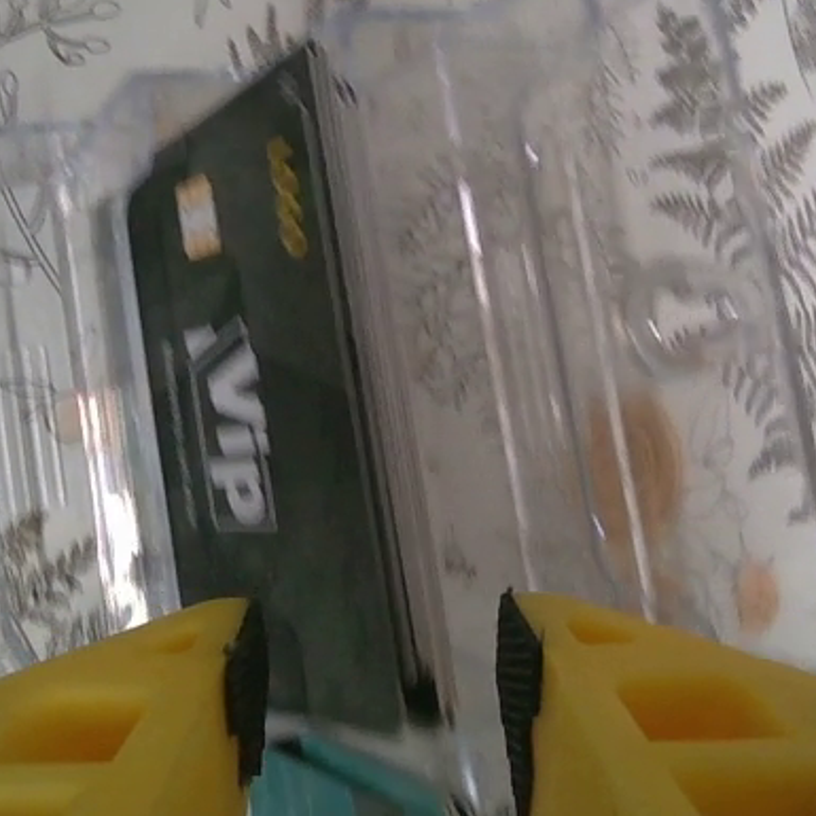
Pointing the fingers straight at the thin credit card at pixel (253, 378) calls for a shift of 1.8 cm to the left and 1.4 cm up.
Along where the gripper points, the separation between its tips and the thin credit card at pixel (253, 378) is 3.5 cm.
